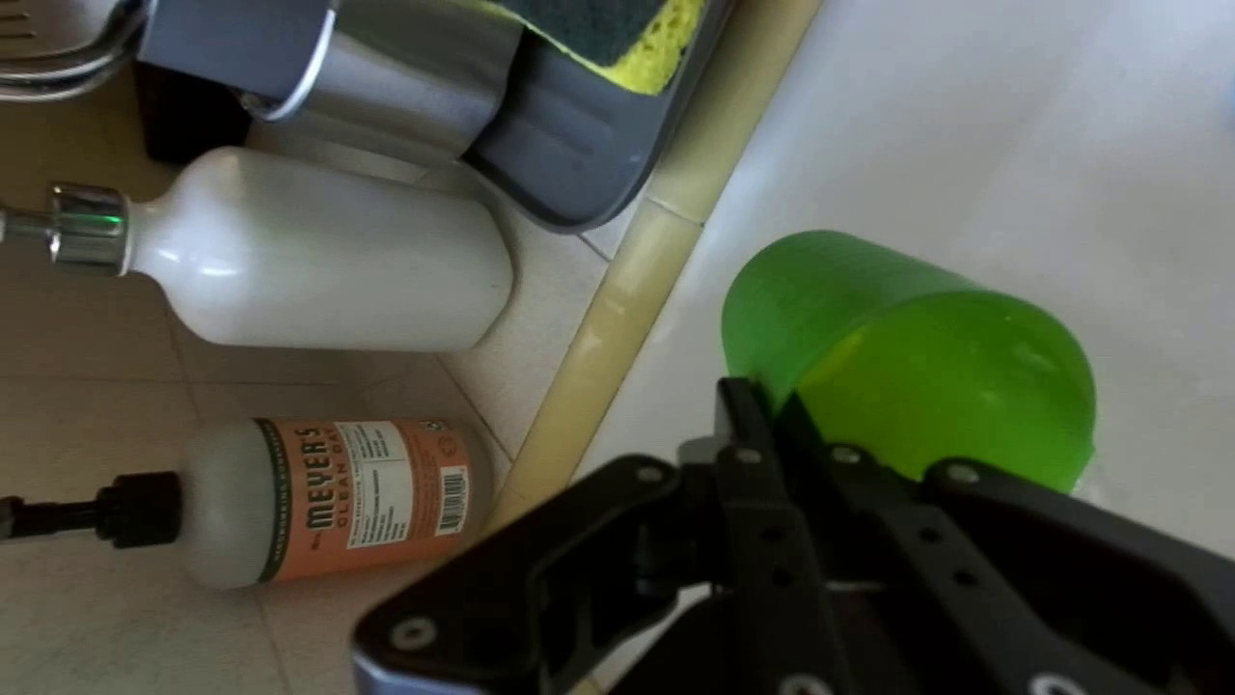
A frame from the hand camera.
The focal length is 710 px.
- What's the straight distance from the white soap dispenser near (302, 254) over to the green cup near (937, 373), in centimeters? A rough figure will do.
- Approx. 23 cm
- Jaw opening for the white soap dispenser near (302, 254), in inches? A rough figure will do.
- Approx. 3 in
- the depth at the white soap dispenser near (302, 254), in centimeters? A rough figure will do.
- Approx. 27 cm
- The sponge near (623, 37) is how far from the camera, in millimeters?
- Approx. 197 mm
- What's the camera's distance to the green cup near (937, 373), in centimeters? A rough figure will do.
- Approx. 19 cm
